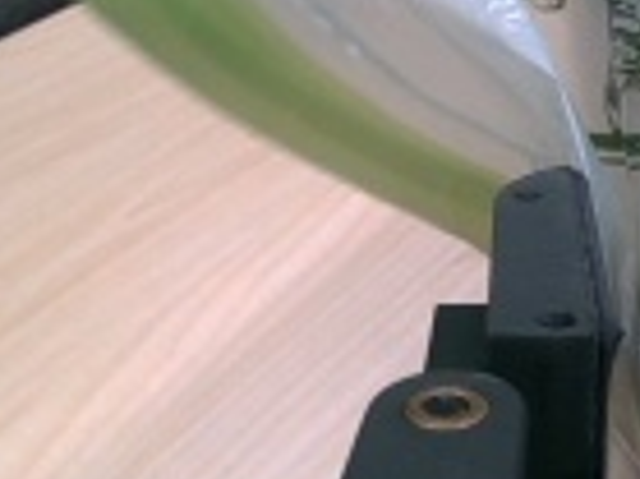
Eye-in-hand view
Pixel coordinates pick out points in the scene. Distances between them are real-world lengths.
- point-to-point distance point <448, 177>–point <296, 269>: 0.295 m.
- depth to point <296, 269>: 0.437 m.
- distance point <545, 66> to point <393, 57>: 0.024 m.
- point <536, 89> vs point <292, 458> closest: Point <536, 89>.
